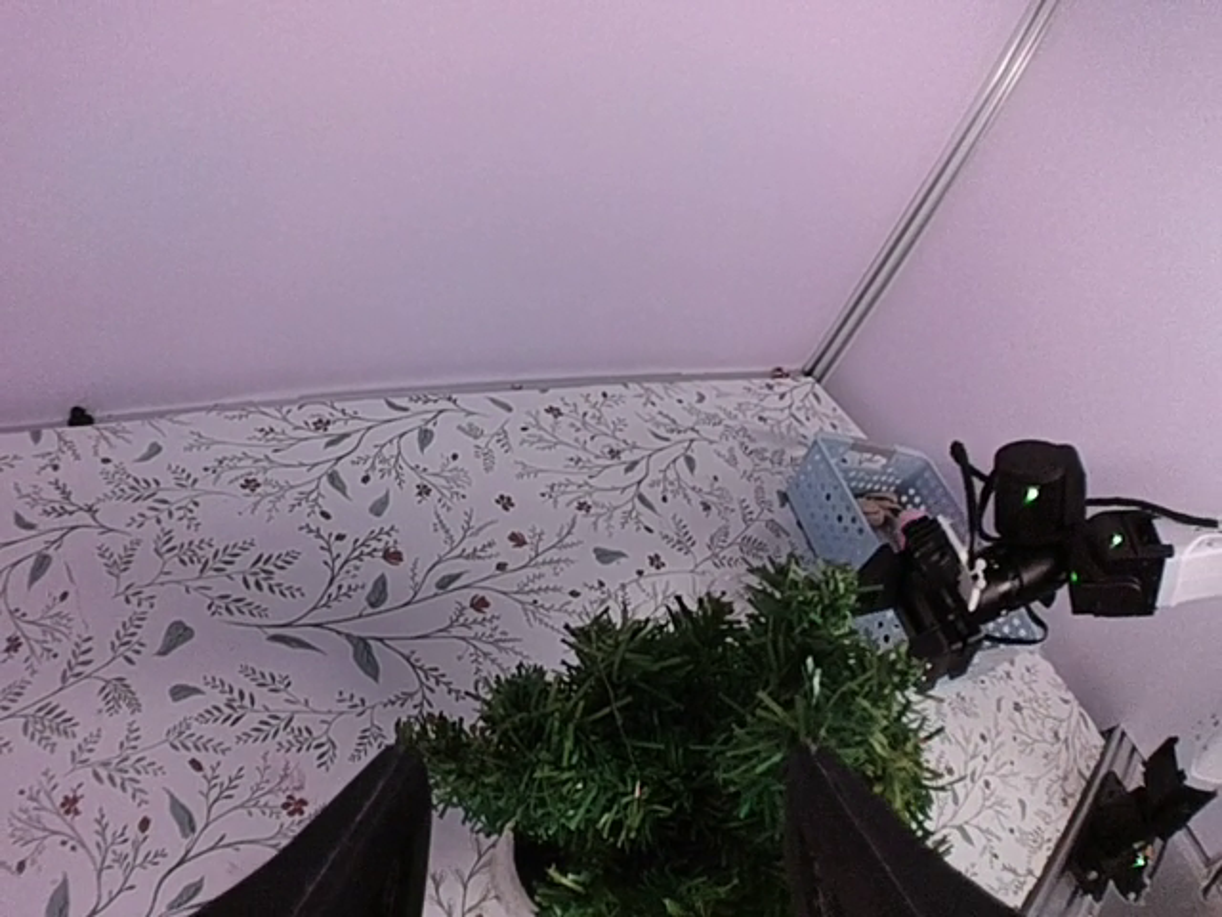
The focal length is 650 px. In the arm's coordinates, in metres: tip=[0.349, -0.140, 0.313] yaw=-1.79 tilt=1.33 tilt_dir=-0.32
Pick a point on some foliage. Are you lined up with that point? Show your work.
Foliage: at (634, 759)
Spot straight below the gripper: below the picture
Offset right in the picture: about 0.052 m
Offset up in the picture: about 0.052 m
Picture right, in the arm's axes = (cos(yaw), sin(yaw)) = (cos(-1.79), sin(-1.79)) = (-0.217, -0.976)
Picture up, in the arm's axes = (-sin(yaw), cos(yaw)) = (0.976, -0.217)
Move = offset right * picture right + offset up * picture up = 0.052 * (-0.217, -0.976) + 0.052 * (0.976, -0.217) = (0.039, -0.062) m
New position = tip + move = (0.349, -0.140) + (0.039, -0.062) = (0.388, -0.202) m
Distance to move = sqrt(0.039^2 + (-0.062)^2) = 0.073 m
Lined up (within 0.02 m)? 0.073 >= 0.02, so no
